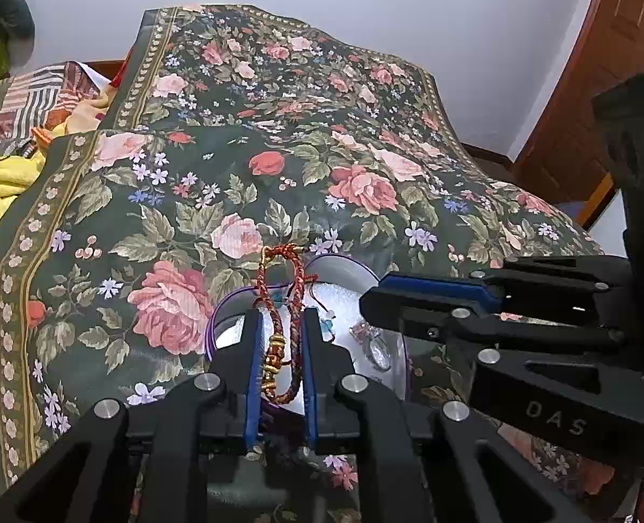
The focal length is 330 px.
Judging from the image, how far is the spot at 320,472 from the spot at 55,37, in millimetres? No need to be exact.

Roughly 1738 mm in a straight line.

Judging from the image, how far is the spot at 395,420 from the spot at 411,262, in millimetres? No need to be exact.

Roughly 178 mm in a straight line.

Judging from the image, how far is the spot at 514,280 from the spot at 260,340, in millimetres? No need to be exact.

Roughly 113 mm in a straight line.

